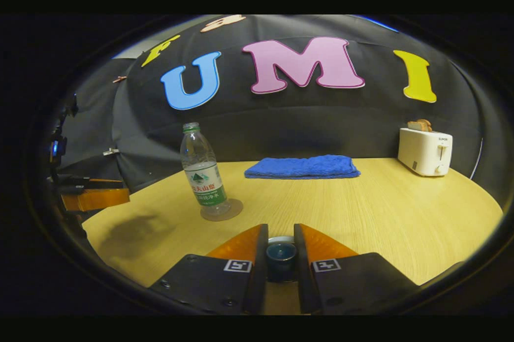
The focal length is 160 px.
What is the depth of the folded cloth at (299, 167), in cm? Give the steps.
Physical size ≈ 35.3 cm
Opposite edges: (247, 169), (354, 166)
Apparent size = √((354 - 247)² + (169 - 166)²) = 107 px
Distance from the camera = focal length · physical size / apparent size = 160 · 35.3 / 107 = 52.8 cm
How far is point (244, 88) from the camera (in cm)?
51.1
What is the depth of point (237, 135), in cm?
61.8
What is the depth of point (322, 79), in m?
0.437
